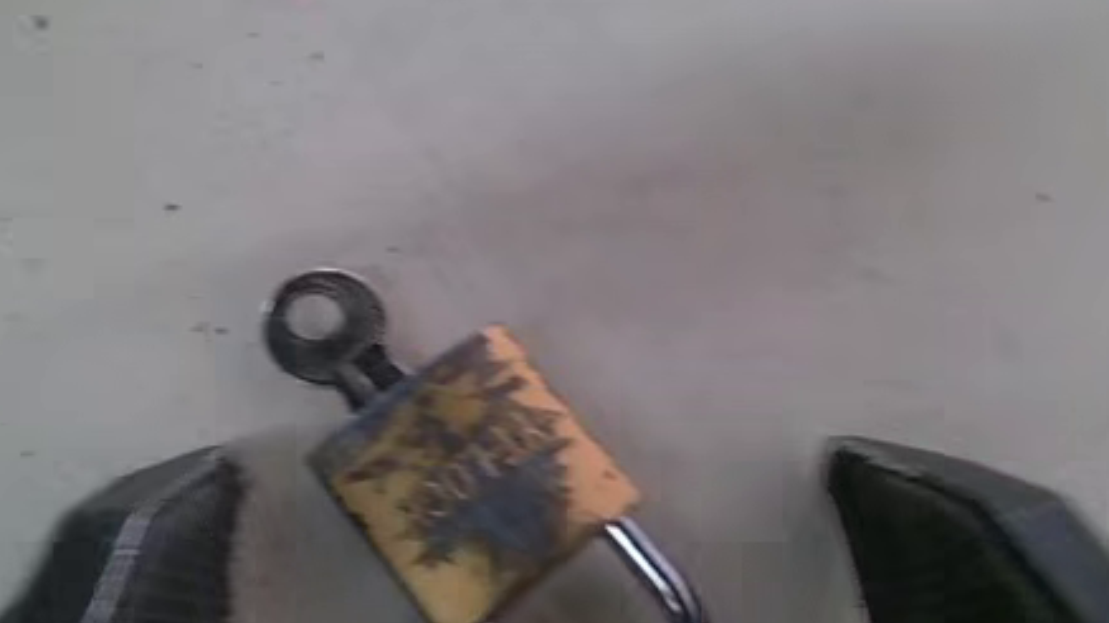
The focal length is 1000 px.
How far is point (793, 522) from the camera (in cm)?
10.3
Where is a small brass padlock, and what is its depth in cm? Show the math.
Location: (467, 472)
Edge pixels: (394, 573), (578, 426)
Apparent size = sqrt((578 - 394)**2 + (573 - 426)**2) = 236 px
Physical size ~ 2.2 cm
Depth = focal length * physical size / apparent size = 1000 * 2.2 / 236 = 9.3 cm
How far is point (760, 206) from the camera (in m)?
0.113
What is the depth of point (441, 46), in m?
0.118
